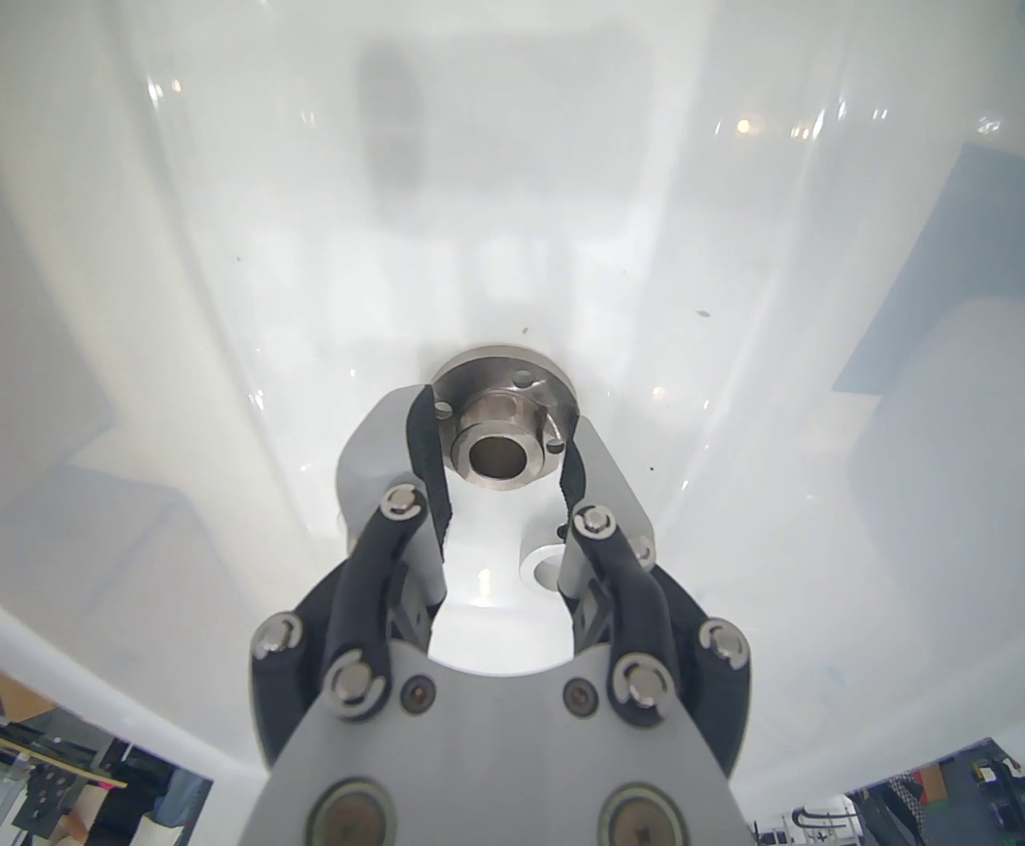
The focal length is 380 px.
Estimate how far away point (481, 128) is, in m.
0.090
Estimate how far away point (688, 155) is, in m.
0.090
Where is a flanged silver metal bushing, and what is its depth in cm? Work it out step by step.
Pixel: (503, 404)
Opposite edges: (495, 346), (520, 487)
Span in the image = √((520 − 495)² + (487 − 346)²) = 143 px
Actual span ≈ 4.9 cm
Distance from the camera = focal length × actual span / span in the image = 380 × 4.9 / 143 = 13.0 cm
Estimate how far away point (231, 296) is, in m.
0.122
